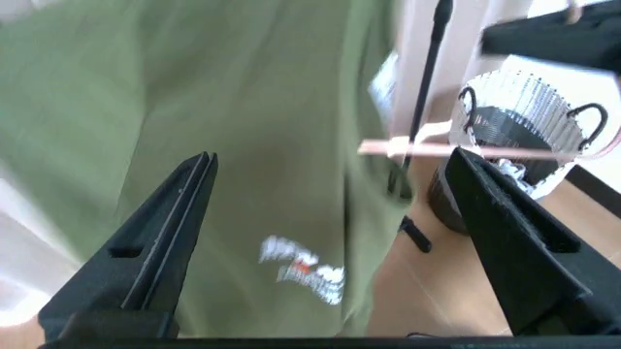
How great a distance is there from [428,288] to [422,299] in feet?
0.145

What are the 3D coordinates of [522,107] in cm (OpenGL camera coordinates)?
(76.6, 23.7, -111.7)

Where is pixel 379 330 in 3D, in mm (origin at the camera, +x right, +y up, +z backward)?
(235, -512, -1023)

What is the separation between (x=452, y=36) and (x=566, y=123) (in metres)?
0.473

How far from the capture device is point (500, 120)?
3.833ft

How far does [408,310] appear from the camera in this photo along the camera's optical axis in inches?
41.38

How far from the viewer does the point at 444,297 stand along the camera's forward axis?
1.071 metres

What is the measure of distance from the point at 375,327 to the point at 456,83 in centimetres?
92.9

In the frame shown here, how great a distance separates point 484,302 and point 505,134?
62.7 cm

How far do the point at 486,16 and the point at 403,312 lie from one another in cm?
101.7

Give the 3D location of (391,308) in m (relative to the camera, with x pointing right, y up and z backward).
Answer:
(0.282, -0.457, -1.057)

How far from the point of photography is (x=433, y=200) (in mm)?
1230

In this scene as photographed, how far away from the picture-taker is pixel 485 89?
101.2cm

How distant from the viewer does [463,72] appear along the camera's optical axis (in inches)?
46.21

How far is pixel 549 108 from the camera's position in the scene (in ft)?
3.469

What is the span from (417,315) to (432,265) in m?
0.190

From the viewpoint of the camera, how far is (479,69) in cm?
120.7

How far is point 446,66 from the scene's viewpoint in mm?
1106
